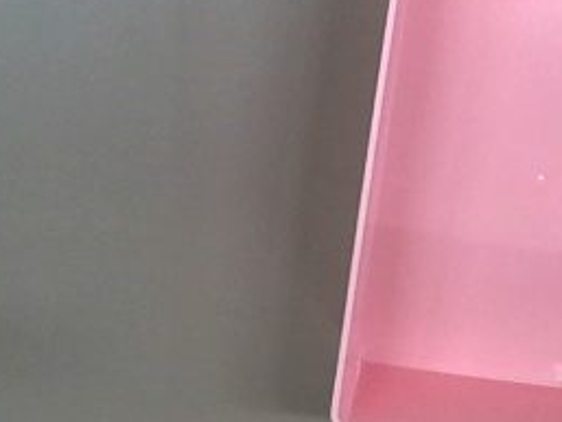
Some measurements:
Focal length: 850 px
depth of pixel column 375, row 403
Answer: Somewhere near 0.559 metres.
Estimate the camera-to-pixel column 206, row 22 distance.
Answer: It's roughly 0.586 metres from the lens.
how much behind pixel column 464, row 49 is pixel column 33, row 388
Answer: About 0.085 metres further away.
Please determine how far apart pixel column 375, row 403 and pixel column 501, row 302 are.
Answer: My estimate is 0.120 metres.
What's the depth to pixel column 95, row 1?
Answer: The depth is 0.592 metres.
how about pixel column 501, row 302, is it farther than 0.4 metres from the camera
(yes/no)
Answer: Yes.
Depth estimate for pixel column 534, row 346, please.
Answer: Maybe 0.601 metres.
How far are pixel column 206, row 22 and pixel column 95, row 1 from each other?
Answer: approx 0.077 metres
